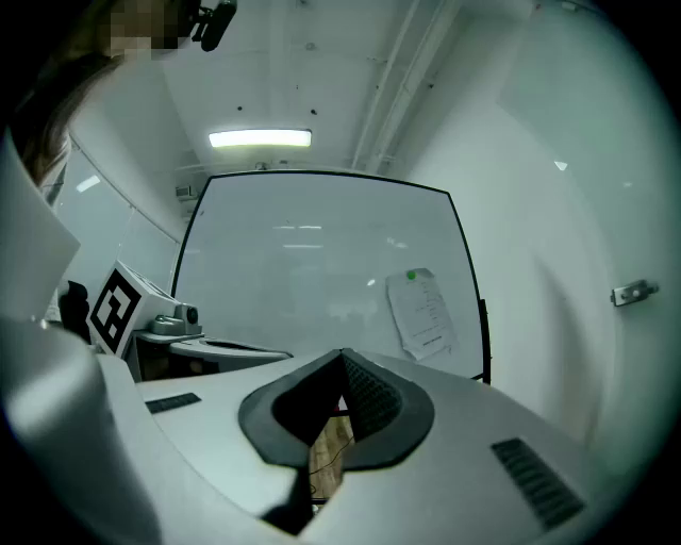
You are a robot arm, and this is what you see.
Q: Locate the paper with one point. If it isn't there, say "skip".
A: <421, 315>
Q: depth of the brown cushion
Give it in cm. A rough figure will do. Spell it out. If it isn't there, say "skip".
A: skip
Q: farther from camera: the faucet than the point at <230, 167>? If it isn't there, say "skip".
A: skip
